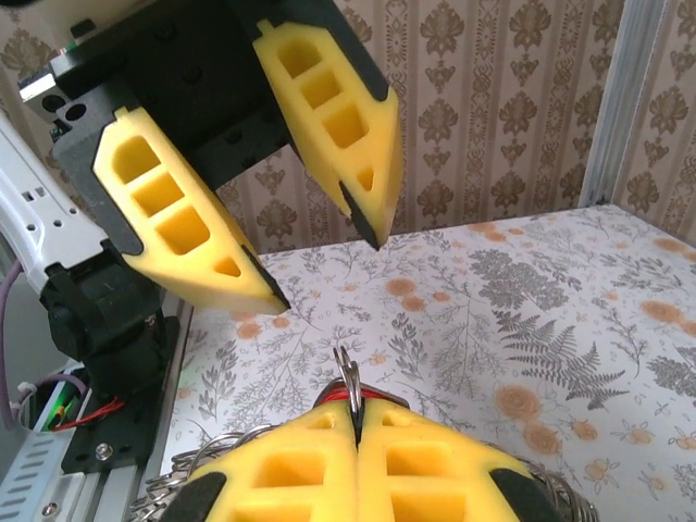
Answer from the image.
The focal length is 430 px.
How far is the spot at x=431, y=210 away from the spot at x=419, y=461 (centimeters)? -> 72.5
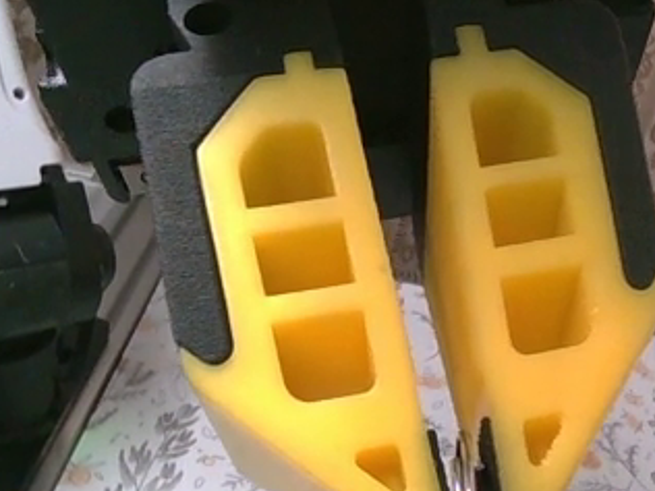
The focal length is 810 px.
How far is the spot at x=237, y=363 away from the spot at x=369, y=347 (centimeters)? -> 1.6
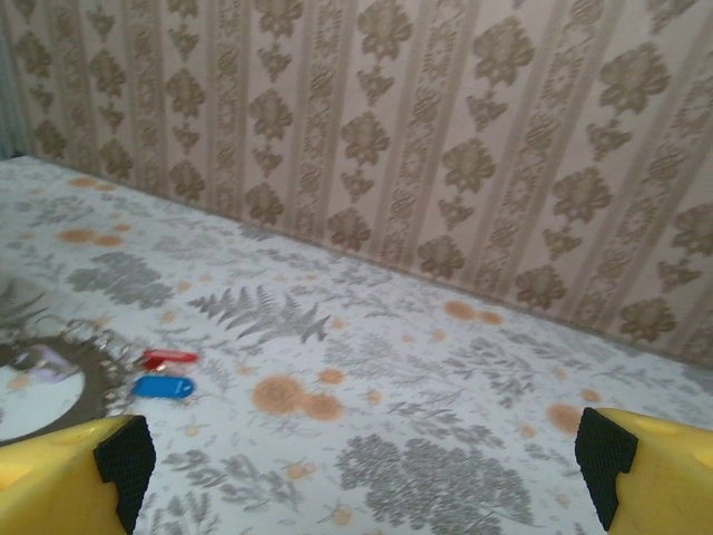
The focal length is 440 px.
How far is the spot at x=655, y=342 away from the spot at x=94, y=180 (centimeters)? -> 87.4
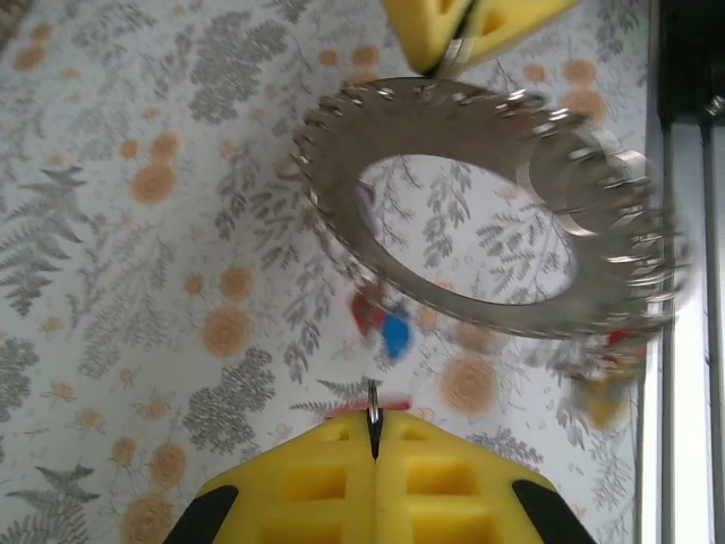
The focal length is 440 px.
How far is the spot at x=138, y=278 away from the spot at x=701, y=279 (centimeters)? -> 45.2
